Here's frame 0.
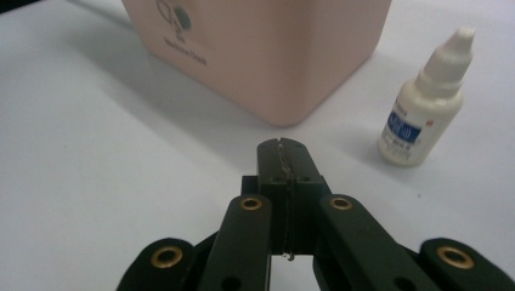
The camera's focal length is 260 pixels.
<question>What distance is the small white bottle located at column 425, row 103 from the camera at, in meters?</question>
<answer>0.136 metres</answer>
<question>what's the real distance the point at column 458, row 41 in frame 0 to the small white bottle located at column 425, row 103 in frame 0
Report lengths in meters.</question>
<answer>0.031 metres</answer>
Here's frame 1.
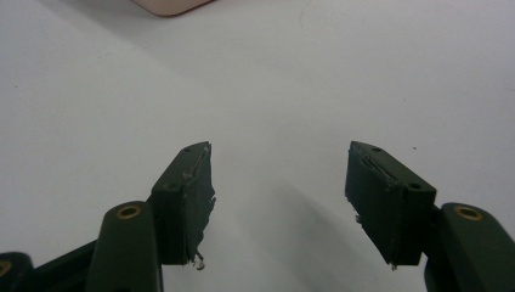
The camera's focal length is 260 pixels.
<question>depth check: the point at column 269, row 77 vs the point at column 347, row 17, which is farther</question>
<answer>The point at column 347, row 17</answer>
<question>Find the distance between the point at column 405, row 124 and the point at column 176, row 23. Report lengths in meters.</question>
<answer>0.199 metres</answer>
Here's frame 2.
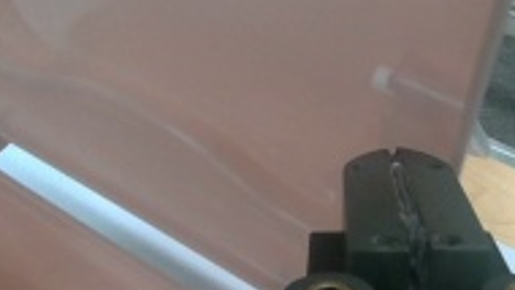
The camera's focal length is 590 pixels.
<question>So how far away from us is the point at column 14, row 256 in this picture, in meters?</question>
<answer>0.306 metres</answer>
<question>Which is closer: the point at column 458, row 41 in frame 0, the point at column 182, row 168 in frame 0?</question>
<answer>The point at column 458, row 41 in frame 0</answer>
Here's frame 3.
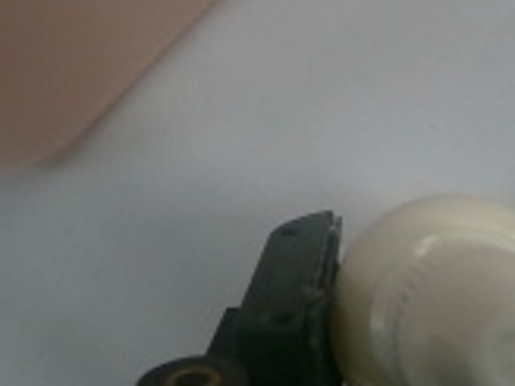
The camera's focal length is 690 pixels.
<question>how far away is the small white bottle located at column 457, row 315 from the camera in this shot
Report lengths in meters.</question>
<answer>0.071 metres</answer>
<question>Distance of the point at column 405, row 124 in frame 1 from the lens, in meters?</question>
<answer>0.158 metres</answer>
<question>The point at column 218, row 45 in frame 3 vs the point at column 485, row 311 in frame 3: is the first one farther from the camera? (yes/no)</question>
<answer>Yes</answer>
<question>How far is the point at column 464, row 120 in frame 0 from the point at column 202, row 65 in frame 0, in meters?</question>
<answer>0.202 metres</answer>
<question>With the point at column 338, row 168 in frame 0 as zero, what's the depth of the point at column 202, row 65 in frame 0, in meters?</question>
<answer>0.036 metres</answer>
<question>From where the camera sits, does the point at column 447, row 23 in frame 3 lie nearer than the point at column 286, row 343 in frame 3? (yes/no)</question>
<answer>No</answer>
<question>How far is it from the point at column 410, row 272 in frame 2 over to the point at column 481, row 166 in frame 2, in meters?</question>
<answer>0.352 metres</answer>
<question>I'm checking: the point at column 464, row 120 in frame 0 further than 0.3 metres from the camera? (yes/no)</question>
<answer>No</answer>
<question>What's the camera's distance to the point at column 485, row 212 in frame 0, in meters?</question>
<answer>0.149 metres</answer>
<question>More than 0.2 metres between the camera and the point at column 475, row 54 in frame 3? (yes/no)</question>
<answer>No</answer>
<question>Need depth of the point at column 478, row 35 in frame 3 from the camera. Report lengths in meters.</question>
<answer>0.130 metres</answer>
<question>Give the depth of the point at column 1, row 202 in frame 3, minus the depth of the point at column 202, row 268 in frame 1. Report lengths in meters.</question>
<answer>0.035 metres</answer>
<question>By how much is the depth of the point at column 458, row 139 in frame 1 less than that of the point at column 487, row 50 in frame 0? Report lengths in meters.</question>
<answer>0.089 metres</answer>
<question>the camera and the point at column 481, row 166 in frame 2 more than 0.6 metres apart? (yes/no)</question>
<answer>No</answer>
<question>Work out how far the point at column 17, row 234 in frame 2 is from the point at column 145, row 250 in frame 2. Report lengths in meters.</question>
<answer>0.082 metres</answer>
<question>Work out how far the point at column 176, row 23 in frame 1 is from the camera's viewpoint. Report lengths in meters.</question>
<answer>0.230 metres</answer>
